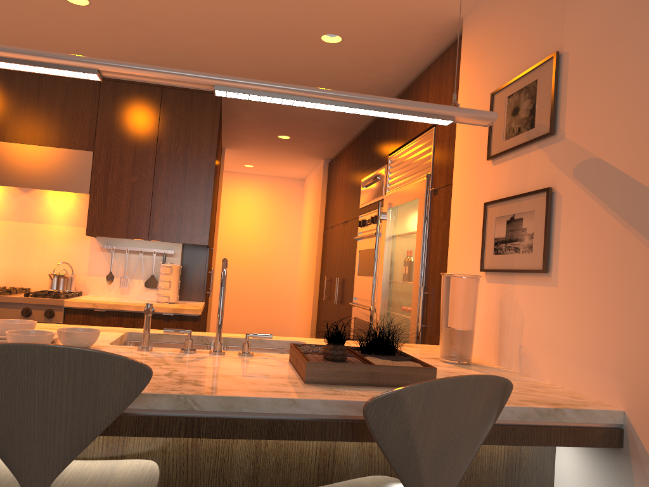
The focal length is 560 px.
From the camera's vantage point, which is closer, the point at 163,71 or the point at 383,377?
the point at 383,377

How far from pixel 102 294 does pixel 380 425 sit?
3.84 metres

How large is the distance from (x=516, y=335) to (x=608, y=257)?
570mm

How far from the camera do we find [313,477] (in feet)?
5.51

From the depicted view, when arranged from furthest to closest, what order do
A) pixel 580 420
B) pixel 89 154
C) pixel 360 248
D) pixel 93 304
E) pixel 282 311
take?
1. pixel 282 311
2. pixel 360 248
3. pixel 89 154
4. pixel 93 304
5. pixel 580 420

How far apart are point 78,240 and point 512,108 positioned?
136 inches

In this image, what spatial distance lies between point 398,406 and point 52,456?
2.32ft

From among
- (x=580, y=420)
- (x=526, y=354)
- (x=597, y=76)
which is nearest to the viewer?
(x=580, y=420)

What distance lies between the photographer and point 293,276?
8239 millimetres

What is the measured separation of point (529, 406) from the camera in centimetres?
149

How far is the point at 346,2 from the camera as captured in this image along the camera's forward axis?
2823mm

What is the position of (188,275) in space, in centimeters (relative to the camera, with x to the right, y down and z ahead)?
(-113, 27, 466)

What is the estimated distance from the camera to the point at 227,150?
21.8 ft

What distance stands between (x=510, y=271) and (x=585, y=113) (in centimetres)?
65

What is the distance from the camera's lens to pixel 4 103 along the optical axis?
406cm

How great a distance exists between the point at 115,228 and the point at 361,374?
309 cm

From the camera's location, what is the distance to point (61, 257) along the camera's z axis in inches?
172

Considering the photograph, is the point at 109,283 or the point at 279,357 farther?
the point at 109,283

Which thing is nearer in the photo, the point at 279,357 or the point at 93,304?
the point at 279,357

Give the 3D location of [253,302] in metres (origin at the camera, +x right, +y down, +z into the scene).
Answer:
(-1.02, 0.85, 8.12)

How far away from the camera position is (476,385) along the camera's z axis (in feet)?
3.67

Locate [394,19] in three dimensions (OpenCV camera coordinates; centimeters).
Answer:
(37, -118, 298)

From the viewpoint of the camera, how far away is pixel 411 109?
2052mm
